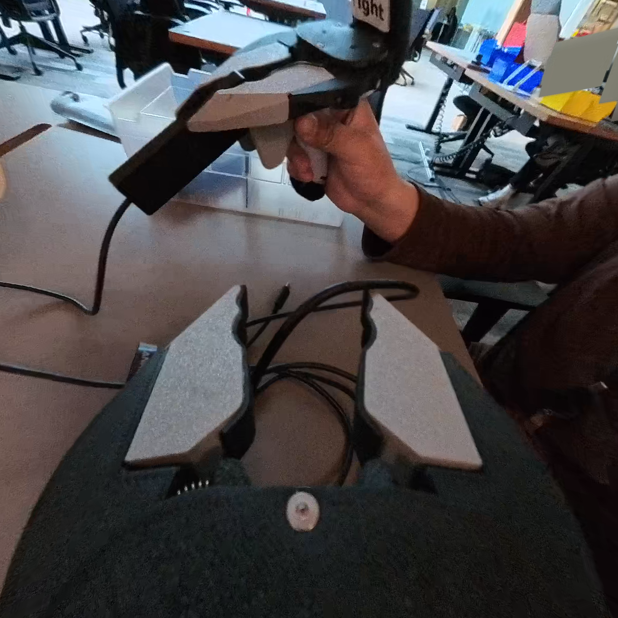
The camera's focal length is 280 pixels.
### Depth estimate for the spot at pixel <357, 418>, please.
about 7 centimetres

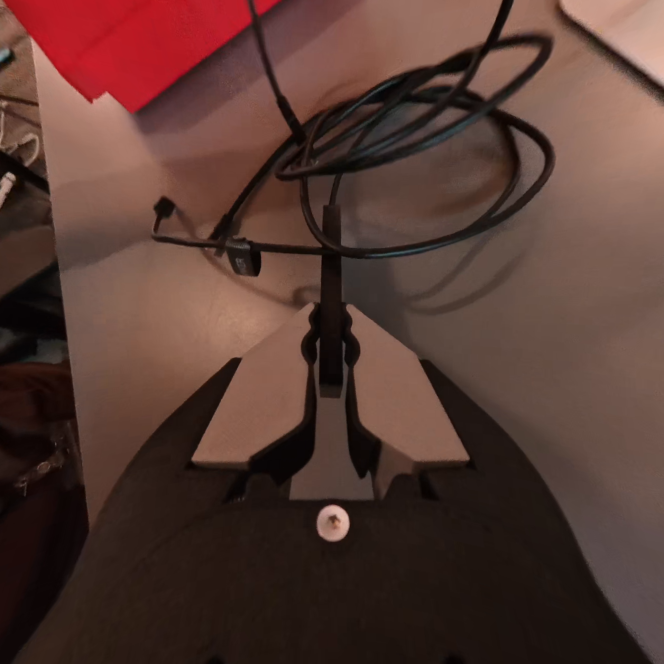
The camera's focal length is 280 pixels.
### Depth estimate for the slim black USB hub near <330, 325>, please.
about 13 centimetres

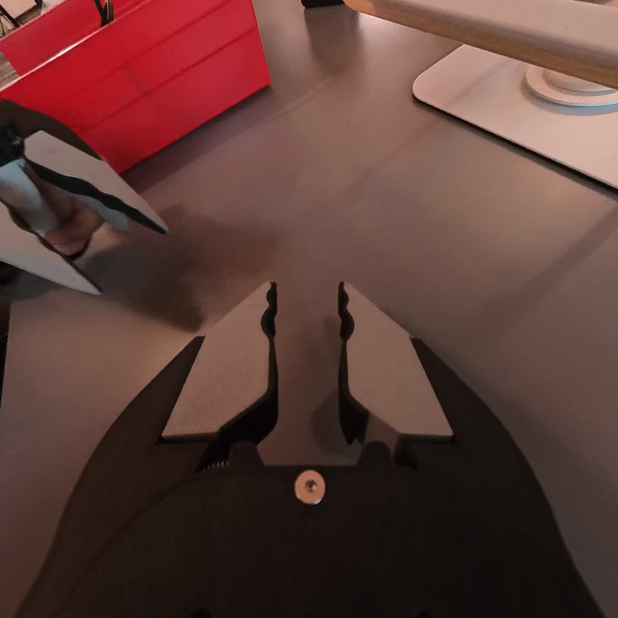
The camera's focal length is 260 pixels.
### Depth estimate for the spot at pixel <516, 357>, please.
about 14 centimetres

